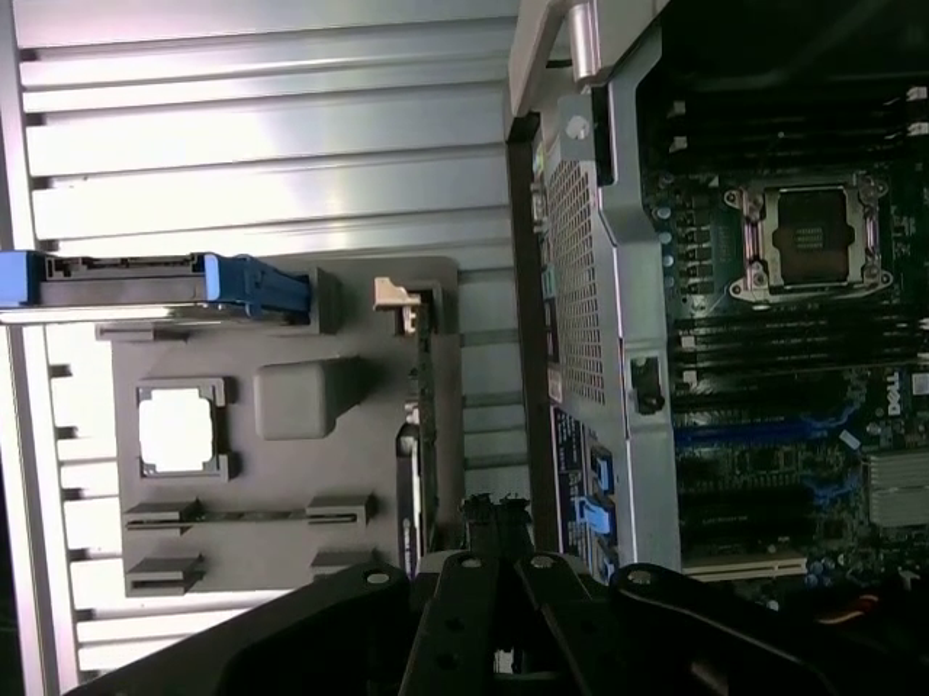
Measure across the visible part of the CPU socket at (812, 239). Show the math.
Real span ≈ 8.2 cm
Endpoints: (743, 244), (878, 236)
Apparent span = √((878 − 743)² + (244 − 236)²) = 135 px
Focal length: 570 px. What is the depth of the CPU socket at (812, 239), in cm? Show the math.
Depth = focal length × real span ÷ apparent span = 570 × 8.2 ÷ 135 = 34.6 cm
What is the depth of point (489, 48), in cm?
35.5
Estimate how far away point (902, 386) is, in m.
0.348
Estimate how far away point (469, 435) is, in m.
0.364
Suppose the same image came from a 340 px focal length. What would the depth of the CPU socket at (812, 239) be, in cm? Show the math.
Depth = focal length × real span ÷ apparent span = 340 × 8.2 ÷ 135 = 20.7 cm
